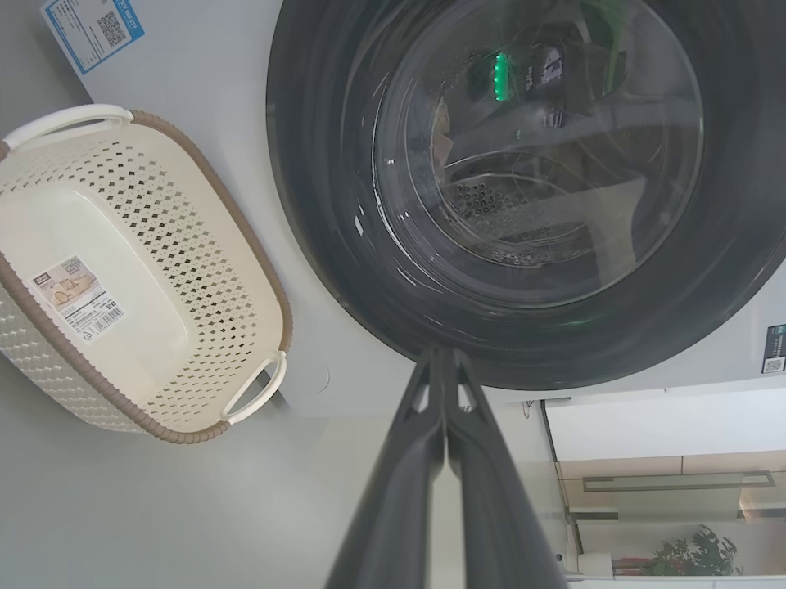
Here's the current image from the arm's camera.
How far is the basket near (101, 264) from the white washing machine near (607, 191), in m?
Roughly 0.551 metres.
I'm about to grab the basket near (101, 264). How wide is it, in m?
Best guess: 0.246 metres.
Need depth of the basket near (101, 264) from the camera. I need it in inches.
Looks like 17.0 inches.
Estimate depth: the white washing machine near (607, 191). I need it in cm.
40.3 centimetres.
